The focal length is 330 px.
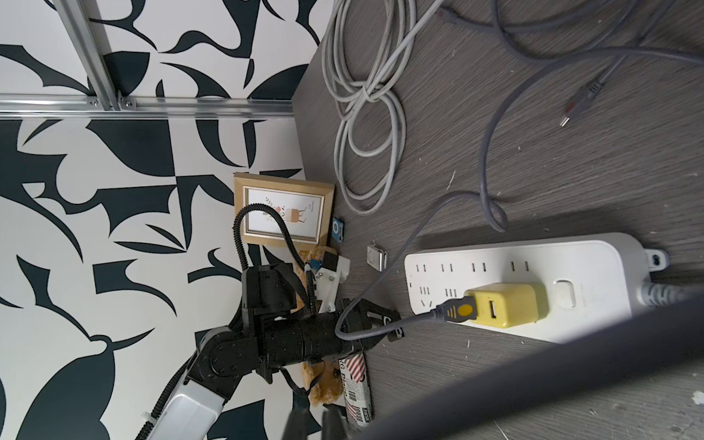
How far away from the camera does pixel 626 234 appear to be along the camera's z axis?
9.69 inches

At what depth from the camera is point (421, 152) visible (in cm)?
42.7

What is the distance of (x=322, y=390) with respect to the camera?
24.80 inches

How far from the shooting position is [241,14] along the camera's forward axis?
56.1cm

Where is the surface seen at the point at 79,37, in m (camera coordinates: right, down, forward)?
(-0.420, -0.261, 0.479)

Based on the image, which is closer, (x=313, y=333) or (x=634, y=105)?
(x=634, y=105)

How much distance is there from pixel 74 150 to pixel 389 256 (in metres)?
0.665

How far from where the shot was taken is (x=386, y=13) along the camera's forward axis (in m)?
0.446

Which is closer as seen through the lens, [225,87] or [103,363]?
[103,363]

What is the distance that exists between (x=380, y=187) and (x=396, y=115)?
0.332 feet

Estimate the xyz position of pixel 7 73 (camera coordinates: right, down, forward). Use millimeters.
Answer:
(-611, -242, 535)

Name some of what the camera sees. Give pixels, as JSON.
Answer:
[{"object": "dark grey cable", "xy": [528, 372]}]

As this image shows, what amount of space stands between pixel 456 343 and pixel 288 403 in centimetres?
48.3

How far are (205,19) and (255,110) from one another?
266mm

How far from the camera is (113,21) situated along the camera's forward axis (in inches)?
19.84

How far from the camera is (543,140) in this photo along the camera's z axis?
296 millimetres

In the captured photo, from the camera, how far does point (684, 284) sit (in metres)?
0.229

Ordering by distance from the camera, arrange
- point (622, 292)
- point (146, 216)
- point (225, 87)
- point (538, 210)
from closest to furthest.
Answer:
1. point (622, 292)
2. point (538, 210)
3. point (146, 216)
4. point (225, 87)
